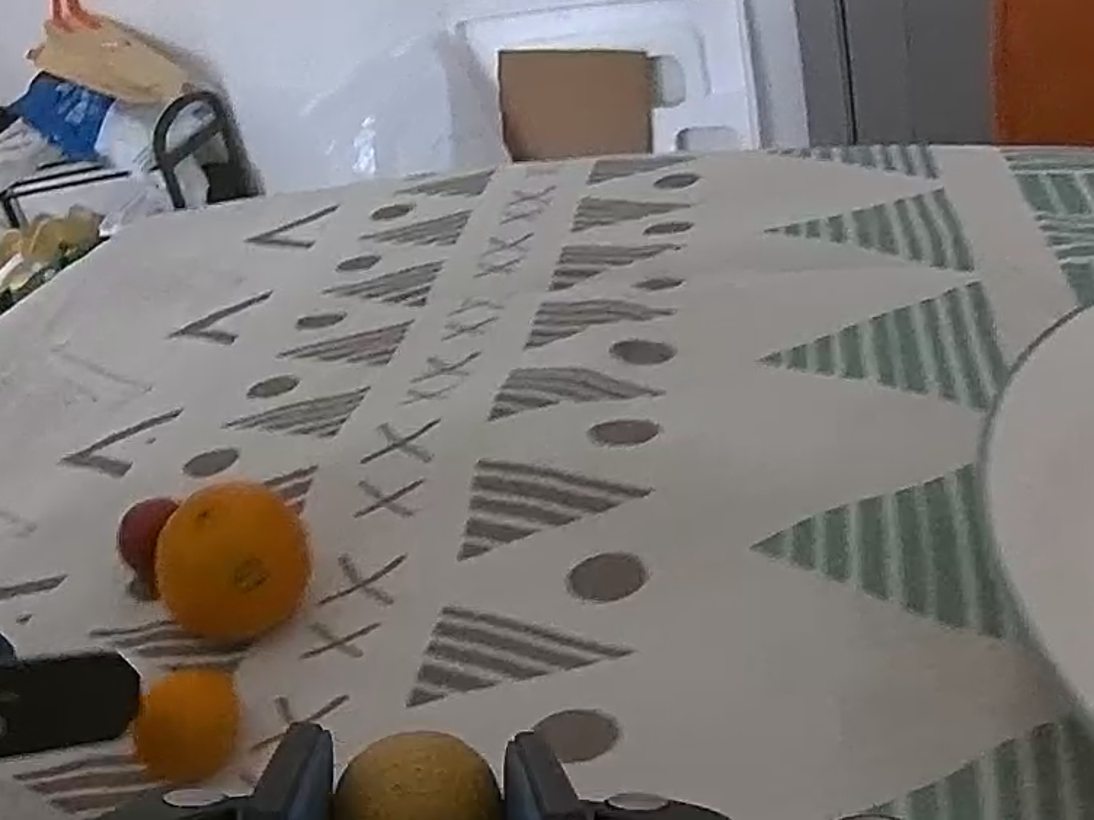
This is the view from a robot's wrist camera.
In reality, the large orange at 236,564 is four centimetres wide.
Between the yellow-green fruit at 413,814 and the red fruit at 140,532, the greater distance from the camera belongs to the red fruit.
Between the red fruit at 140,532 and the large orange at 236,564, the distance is five centimetres.
